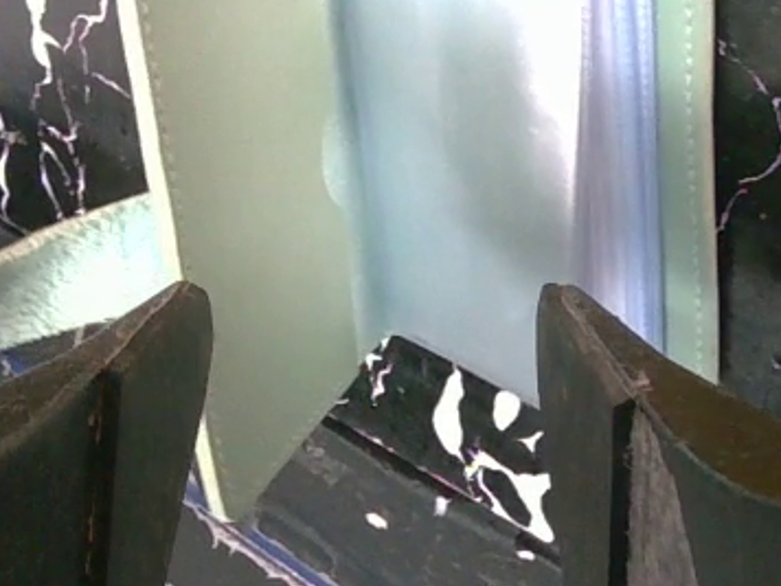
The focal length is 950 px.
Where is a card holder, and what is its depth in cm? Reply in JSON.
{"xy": [417, 60], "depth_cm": 19.9}
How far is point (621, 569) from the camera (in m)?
0.09
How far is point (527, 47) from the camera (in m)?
0.18
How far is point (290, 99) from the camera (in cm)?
18.1
